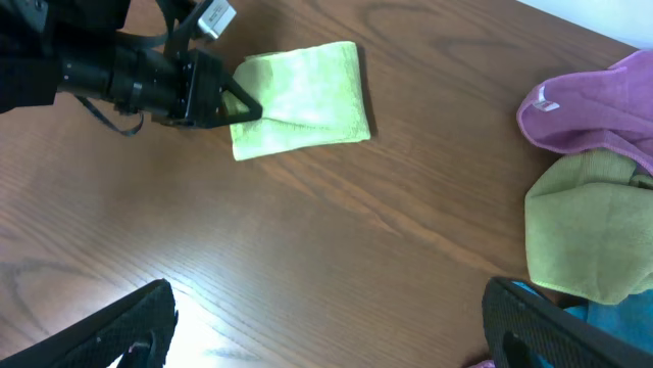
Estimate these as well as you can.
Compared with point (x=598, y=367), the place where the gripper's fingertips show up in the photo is higher.
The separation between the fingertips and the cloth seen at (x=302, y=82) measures 33 cm.
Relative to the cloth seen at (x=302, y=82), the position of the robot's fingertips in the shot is lower.
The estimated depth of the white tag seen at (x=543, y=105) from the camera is 39 cm.
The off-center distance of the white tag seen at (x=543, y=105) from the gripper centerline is 26 cm to the right.
